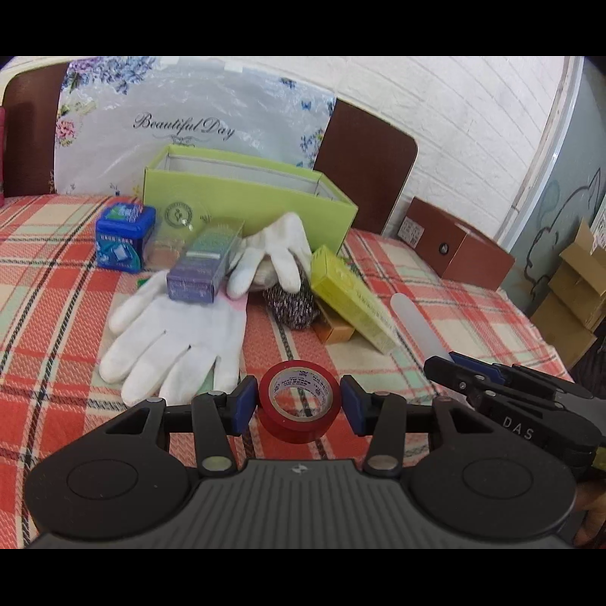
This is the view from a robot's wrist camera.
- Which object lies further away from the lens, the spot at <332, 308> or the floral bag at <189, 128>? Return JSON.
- {"result": "floral bag at <189, 128>"}
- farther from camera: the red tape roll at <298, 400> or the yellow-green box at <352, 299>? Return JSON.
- {"result": "yellow-green box"}
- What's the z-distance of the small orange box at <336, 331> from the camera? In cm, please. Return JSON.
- {"result_cm": 26.3}
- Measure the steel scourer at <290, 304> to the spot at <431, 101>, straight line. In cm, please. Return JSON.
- {"result_cm": 55.8}
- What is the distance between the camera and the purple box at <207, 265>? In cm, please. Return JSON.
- {"result_cm": 22.0}
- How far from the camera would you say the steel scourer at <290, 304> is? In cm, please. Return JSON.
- {"result_cm": 25.6}
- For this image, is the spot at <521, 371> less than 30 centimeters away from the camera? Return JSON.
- {"result": true}
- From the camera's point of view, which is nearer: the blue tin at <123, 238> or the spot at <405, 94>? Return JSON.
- {"result": "blue tin at <123, 238>"}
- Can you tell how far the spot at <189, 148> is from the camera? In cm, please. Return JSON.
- {"result_cm": 37.2}
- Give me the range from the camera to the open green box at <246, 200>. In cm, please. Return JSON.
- {"result_cm": 31.4}
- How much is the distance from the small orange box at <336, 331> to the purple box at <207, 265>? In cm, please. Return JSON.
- {"result_cm": 13.1}
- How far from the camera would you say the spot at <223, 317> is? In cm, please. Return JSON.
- {"result_cm": 22.7}
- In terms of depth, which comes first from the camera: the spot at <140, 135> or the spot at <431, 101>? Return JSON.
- {"result": "spot at <140, 135>"}
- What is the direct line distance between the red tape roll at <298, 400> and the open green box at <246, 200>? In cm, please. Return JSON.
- {"result_cm": 23.4}
